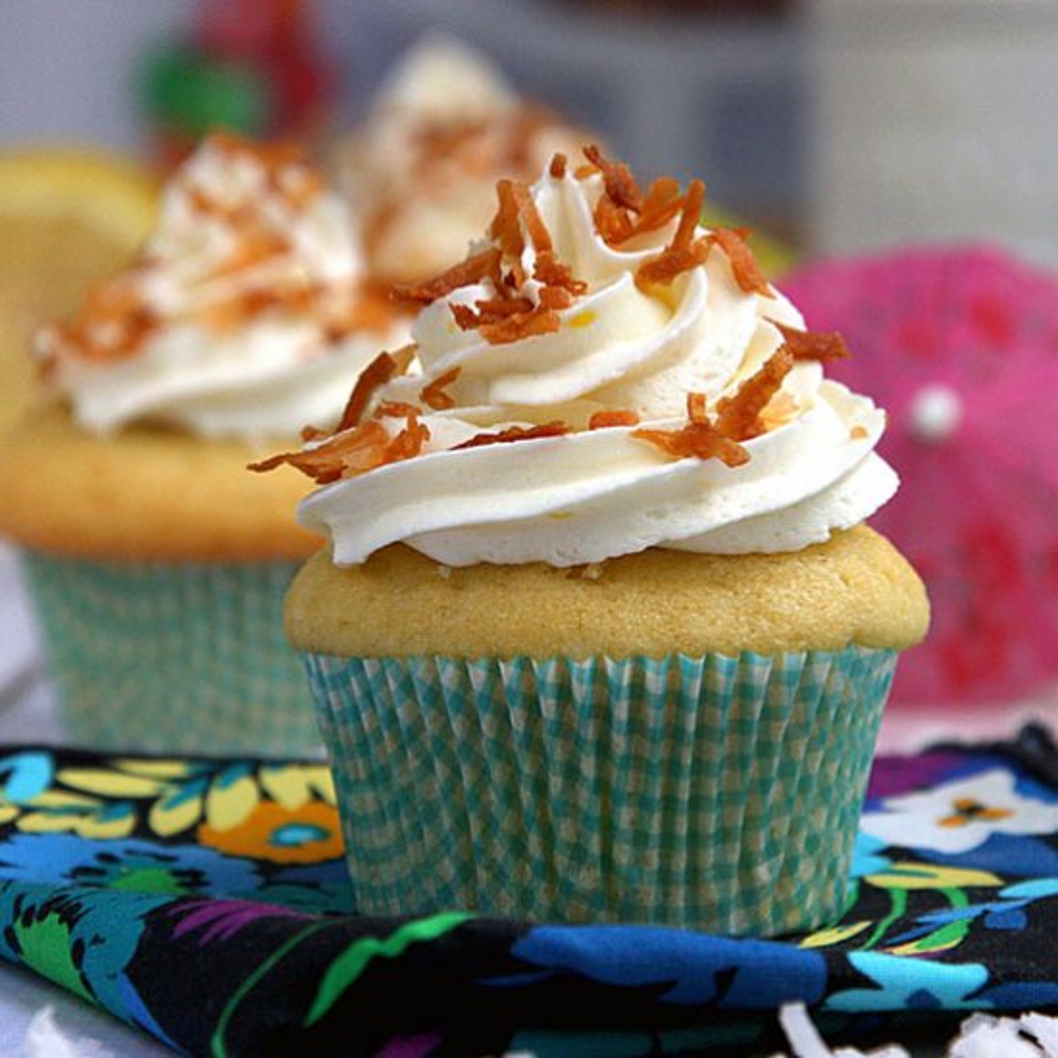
(1) Need the piped buttercream swirl at (591,379)'s length. (in cm) Answer in a sentence.
Solution: I'd guess 6.4 cm.
(2) Would you mind estimating how wide the toasted coconut flake at (354,451) is? (in cm) Answer in a sentence.
Solution: I'd say 0.5 cm.
(3) What's the span of the toasted coconut flake at (354,451) along its longest direction? (in cm) Tell me briefly.
Solution: Roughly 2.0 cm at its longest.
(4) Give me the depth of the toasted coconut flake at (354,451). (in cm) Answer in a sentence.
Solution: It's about 35.1 cm away.
